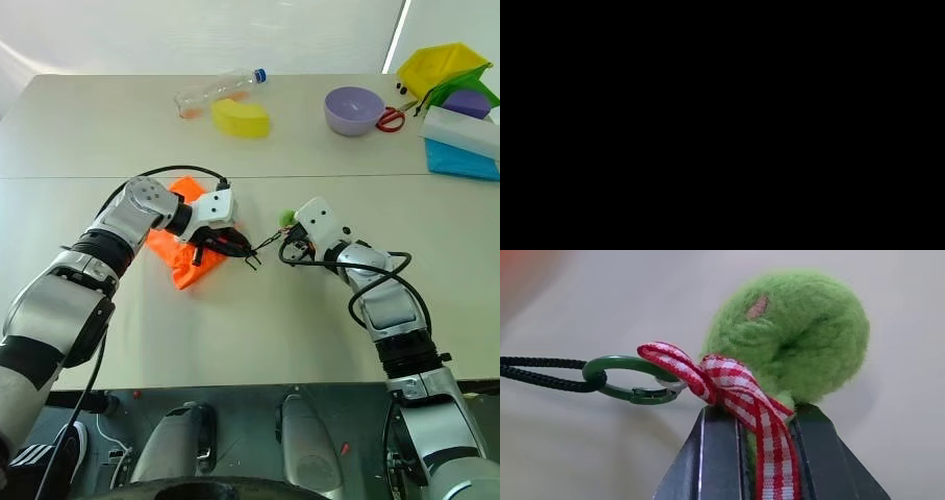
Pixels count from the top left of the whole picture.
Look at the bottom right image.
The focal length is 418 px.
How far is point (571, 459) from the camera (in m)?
0.099
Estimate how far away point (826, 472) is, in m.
0.065
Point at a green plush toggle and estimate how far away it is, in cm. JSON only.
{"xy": [793, 333], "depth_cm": 8.7}
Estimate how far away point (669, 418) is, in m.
0.106
